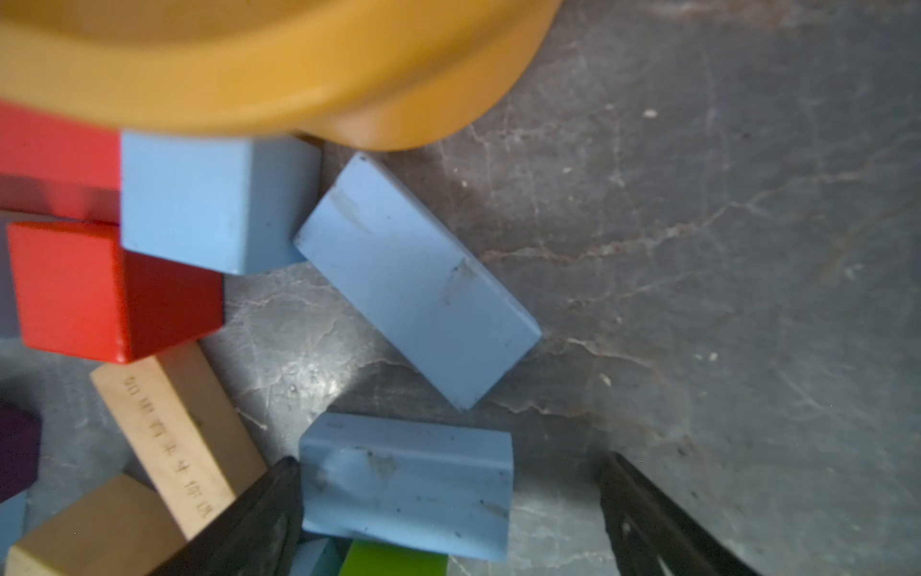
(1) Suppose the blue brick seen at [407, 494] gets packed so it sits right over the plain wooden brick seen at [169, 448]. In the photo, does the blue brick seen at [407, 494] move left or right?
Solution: left
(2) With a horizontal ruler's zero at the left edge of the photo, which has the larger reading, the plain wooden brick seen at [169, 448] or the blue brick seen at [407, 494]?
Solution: the blue brick
